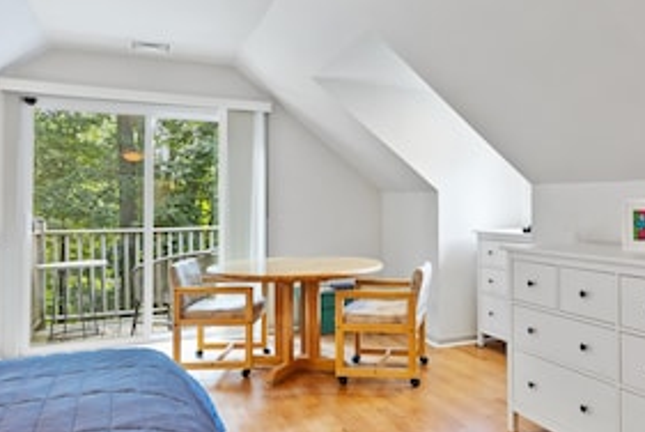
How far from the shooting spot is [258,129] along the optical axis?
522 cm

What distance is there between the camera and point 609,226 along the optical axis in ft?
9.40

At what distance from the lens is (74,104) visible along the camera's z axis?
15.9 feet

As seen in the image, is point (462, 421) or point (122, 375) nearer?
point (122, 375)

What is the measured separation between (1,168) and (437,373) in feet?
11.1

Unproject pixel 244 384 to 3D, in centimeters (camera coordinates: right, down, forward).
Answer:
(-43, 104, 387)

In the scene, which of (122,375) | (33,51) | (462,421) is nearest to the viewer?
(122,375)

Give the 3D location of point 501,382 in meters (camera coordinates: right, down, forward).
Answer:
(1.14, 1.03, 3.56)

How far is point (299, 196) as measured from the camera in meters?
5.42

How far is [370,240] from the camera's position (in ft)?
18.5

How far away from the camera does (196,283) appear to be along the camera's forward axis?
4.19 metres

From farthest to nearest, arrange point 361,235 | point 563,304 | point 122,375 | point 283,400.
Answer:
point 361,235 → point 283,400 → point 563,304 → point 122,375

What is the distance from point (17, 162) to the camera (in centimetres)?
470

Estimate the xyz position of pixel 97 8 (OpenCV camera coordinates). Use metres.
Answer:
(-1.28, -1.24, 3.75)

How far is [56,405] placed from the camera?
61.8 inches

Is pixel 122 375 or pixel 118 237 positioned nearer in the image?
pixel 122 375

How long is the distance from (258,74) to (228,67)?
1.13ft

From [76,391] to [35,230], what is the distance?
3535 mm

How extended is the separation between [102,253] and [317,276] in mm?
2210

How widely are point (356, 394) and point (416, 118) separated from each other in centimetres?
205

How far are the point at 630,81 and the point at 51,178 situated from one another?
4.24 metres

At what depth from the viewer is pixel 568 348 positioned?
242 centimetres
